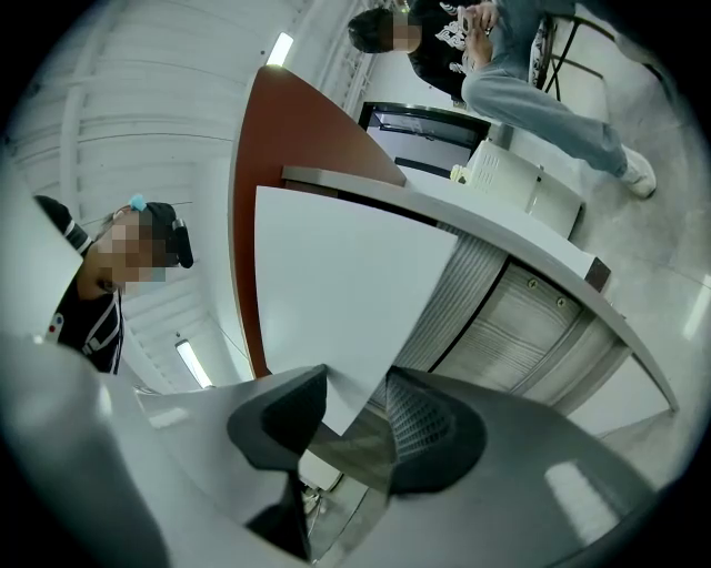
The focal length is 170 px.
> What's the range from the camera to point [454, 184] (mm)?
Roughly 383 mm.
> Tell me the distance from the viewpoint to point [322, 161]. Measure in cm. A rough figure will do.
Roughly 16 cm.
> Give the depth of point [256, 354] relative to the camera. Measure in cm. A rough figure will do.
Roughly 19 cm.
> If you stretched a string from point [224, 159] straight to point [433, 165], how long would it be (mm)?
Roughly 3926 mm.
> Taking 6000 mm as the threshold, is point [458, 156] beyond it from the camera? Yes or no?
No.
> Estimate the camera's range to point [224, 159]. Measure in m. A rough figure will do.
Roughly 0.81 m.
